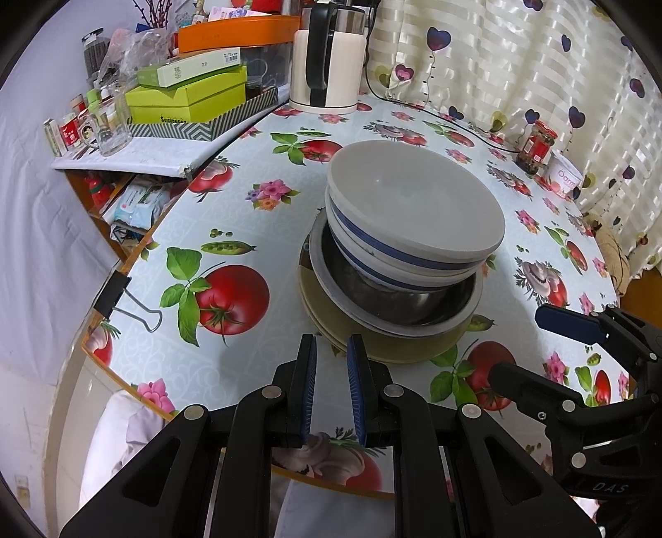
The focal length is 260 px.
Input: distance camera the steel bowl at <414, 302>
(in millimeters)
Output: 165 millimeters.
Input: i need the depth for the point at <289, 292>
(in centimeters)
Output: 21.3 centimeters.
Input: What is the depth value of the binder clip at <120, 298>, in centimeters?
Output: 19.0 centimeters.
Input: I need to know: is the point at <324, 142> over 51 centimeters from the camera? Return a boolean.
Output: False
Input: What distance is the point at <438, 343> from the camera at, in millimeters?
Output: 165 millimeters.
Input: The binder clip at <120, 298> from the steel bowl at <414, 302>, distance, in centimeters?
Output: 26.6 centimeters.
